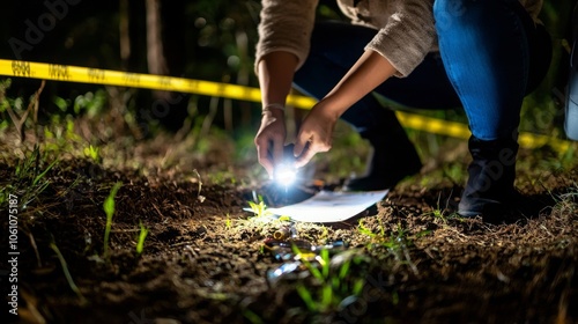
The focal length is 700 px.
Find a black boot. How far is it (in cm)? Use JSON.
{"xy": [490, 178], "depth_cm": 140.4}
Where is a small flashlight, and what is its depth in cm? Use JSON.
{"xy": [286, 168], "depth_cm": 150.2}
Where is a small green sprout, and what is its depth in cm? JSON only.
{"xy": [109, 215], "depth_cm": 124.8}
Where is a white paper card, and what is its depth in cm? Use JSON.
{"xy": [330, 206], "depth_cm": 158.2}
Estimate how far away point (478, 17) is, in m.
1.343
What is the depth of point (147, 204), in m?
1.481
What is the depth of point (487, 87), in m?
1.389
